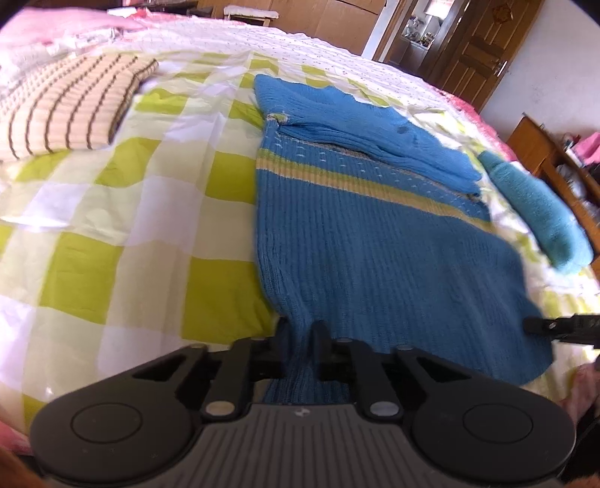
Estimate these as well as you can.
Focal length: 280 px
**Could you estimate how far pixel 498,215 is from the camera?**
The range from the camera to pixel 498,215 is 36.2cm.

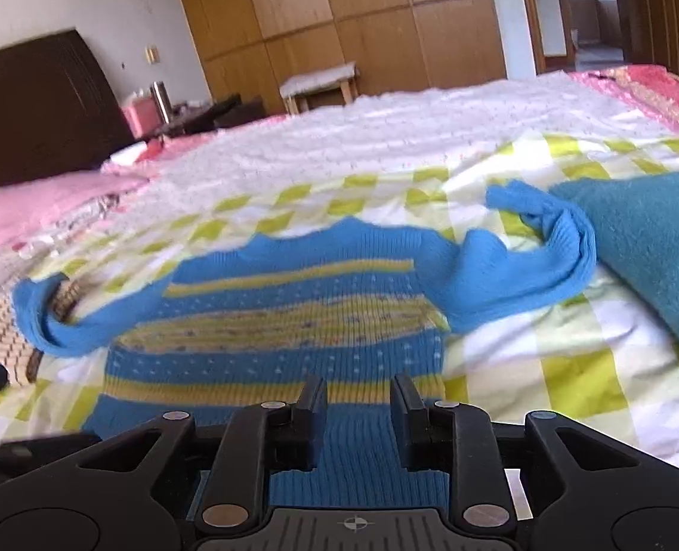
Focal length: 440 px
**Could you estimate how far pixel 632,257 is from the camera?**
The range from the camera to pixel 632,257 is 29.3cm.

